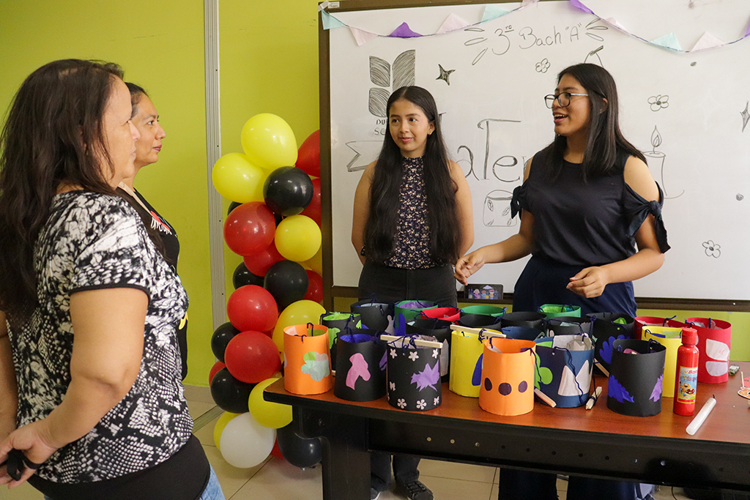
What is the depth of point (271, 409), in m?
2.39
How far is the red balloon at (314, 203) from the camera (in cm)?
274.8
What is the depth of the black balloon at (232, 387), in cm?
250.2
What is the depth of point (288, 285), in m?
2.53
